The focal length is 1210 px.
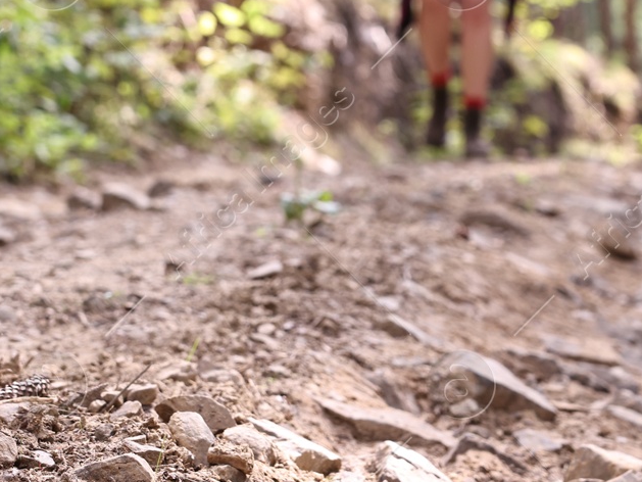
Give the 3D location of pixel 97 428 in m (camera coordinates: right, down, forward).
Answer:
(-0.47, 0.39, 2.51)

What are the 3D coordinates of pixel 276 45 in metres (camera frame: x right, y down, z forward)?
(-0.35, -1.50, 9.20)

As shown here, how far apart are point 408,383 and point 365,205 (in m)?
1.92

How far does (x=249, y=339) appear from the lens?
3.32 metres

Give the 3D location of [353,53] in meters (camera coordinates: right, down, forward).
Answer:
(0.29, -1.66, 10.66)

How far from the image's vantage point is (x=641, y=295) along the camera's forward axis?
16.3 feet

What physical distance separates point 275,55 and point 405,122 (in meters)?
2.16

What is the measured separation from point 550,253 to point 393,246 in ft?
3.33

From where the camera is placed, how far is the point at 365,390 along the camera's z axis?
323 centimetres

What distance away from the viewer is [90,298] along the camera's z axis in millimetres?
3507

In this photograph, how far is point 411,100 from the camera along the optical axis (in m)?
11.2

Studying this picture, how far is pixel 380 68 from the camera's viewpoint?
10.9 metres

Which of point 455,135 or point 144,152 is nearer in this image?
point 144,152

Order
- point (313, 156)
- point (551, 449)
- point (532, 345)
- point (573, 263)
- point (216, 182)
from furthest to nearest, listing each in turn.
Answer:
point (313, 156) > point (216, 182) > point (573, 263) > point (532, 345) > point (551, 449)

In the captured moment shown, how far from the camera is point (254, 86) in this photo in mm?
8583

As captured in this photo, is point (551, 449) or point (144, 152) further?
point (144, 152)

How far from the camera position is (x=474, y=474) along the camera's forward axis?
2.96m

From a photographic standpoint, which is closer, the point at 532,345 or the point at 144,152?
the point at 532,345

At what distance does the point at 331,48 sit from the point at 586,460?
7.61 m

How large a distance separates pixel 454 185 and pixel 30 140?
7.02ft

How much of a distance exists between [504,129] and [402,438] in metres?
9.10

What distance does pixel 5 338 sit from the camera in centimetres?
315

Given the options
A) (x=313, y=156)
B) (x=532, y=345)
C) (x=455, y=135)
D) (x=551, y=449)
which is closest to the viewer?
(x=551, y=449)
